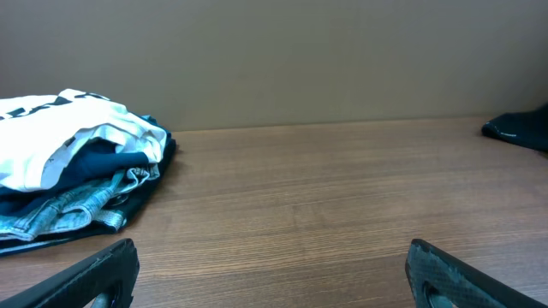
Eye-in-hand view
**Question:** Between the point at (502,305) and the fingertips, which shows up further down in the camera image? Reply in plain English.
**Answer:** The point at (502,305) is further down in the camera image.

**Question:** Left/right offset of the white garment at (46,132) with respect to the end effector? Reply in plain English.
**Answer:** The lateral move that lines the hand up with the white garment is 0.259m to the left.

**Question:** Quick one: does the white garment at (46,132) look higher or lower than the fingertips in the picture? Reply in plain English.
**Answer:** In the picture, the white garment at (46,132) appears higher than the fingertips.

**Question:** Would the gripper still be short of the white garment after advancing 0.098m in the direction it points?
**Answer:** Yep

